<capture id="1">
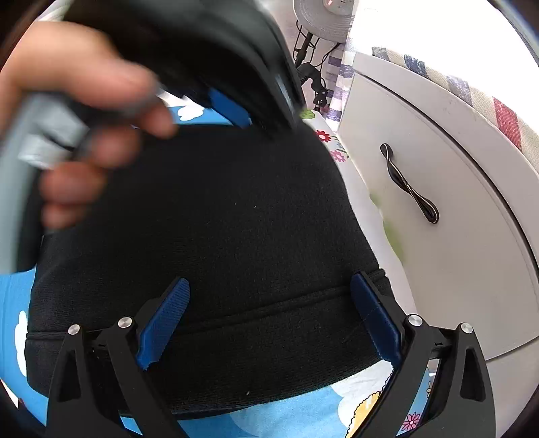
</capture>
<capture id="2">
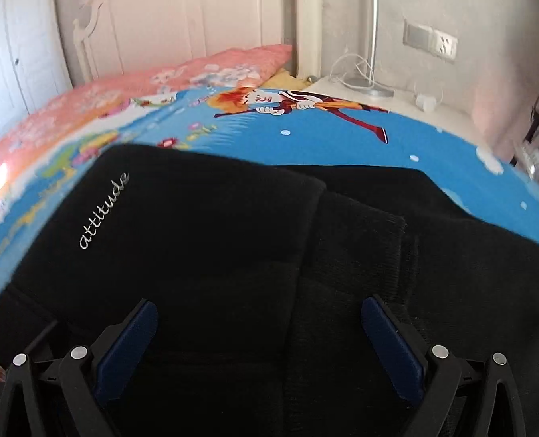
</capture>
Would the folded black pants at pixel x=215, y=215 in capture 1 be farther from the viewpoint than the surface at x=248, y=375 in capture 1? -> yes
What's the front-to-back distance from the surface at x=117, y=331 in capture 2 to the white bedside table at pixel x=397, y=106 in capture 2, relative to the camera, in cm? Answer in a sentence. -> The depth gap between the surface at x=117, y=331 in capture 2 and the farther white bedside table at pixel x=397, y=106 in capture 2 is 43.6 cm.
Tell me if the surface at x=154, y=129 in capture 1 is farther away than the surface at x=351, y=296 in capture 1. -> no
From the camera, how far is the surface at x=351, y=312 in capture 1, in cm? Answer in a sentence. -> The z-distance from the camera to the surface at x=351, y=312 in capture 1 is 10.5 cm.
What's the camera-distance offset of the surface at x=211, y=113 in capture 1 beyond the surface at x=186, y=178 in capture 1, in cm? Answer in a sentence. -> The extra depth of the surface at x=211, y=113 in capture 1 over the surface at x=186, y=178 in capture 1 is 20.6 cm.
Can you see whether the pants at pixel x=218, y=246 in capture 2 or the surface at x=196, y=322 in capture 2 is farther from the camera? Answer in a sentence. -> Comparing the surface at x=196, y=322 in capture 2 and the pants at pixel x=218, y=246 in capture 2, the more distant object is the pants at pixel x=218, y=246 in capture 2.
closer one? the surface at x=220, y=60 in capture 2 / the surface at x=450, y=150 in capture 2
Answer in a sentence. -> Of the surface at x=220, y=60 in capture 2 and the surface at x=450, y=150 in capture 2, the shallower in depth is the surface at x=450, y=150 in capture 2.
